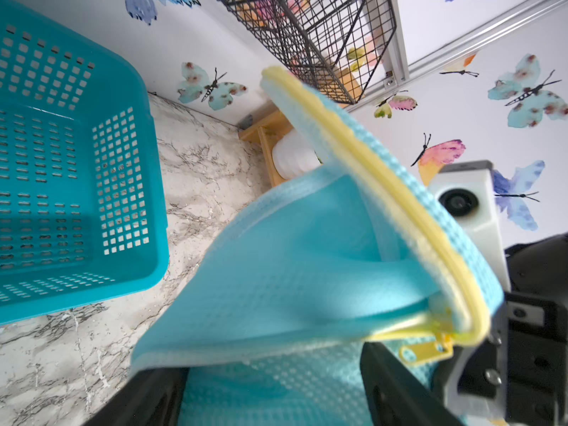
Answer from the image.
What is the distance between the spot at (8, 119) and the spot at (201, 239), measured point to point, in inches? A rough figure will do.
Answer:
From the spot at (8, 119) to the spot at (201, 239) it is 11 in.
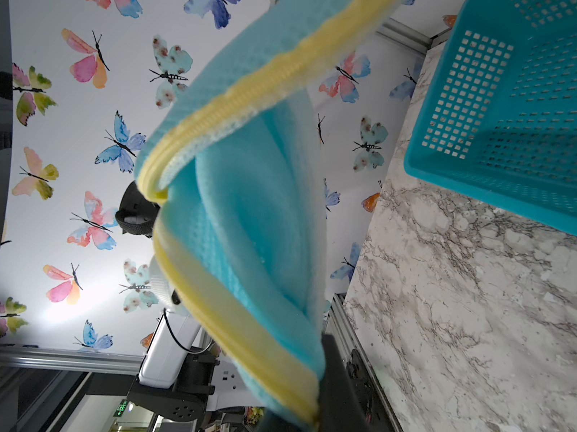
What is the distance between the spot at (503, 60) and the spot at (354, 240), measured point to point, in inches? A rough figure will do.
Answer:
From the spot at (503, 60) to the spot at (354, 240) it is 21 in.
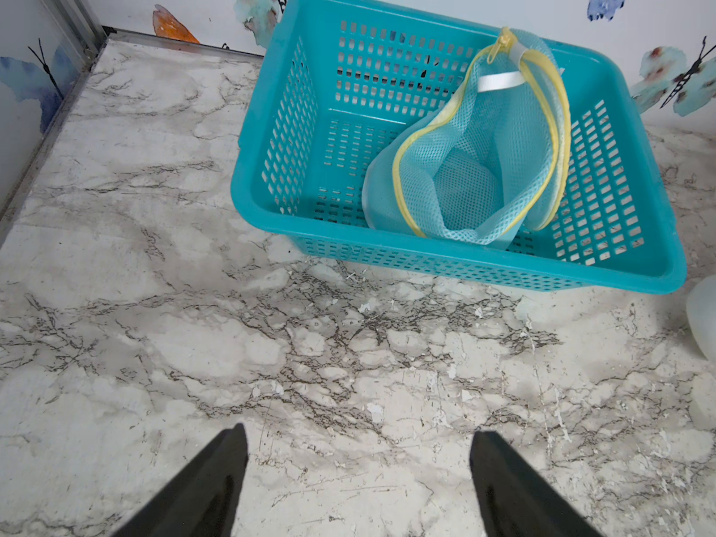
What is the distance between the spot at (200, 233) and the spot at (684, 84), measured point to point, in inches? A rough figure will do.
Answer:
From the spot at (200, 233) to the spot at (684, 84) it is 26 in.
